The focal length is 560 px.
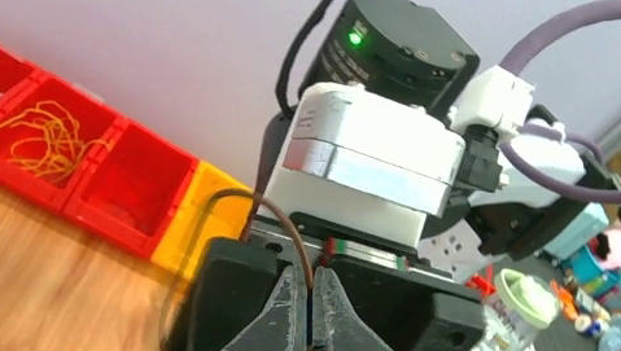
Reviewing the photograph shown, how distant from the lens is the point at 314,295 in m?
0.118

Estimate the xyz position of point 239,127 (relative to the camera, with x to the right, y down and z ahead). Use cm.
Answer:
(-11.0, -7.3, 87.9)

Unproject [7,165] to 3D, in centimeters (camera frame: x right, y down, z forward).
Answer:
(-36.0, -1.2, 66.7)

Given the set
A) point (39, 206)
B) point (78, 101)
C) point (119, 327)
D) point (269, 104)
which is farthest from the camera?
point (269, 104)

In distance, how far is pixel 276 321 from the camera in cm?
10.0

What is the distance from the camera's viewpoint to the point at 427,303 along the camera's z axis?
194mm

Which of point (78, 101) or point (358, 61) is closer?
point (358, 61)

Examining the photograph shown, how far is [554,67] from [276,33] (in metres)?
0.389

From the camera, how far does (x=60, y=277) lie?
651mm

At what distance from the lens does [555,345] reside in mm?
3029

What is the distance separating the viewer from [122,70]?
2.735 feet

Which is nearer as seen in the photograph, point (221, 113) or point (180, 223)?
point (180, 223)

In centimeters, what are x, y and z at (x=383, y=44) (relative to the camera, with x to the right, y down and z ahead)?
(2.9, -5.1, 22.4)

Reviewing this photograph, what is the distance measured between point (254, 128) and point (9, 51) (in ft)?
1.153

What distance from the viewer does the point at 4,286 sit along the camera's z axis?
60.5 centimetres

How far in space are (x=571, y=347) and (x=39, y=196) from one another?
10.403 feet

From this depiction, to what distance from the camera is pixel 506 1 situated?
754 mm

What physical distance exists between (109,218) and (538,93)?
2.006ft

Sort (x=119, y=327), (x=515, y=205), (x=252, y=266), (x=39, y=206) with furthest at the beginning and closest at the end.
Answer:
(x=39, y=206), (x=119, y=327), (x=515, y=205), (x=252, y=266)

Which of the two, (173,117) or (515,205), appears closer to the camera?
(515,205)

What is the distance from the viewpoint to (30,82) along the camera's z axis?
0.745m

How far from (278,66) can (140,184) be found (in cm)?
26.8

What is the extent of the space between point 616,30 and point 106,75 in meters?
0.714
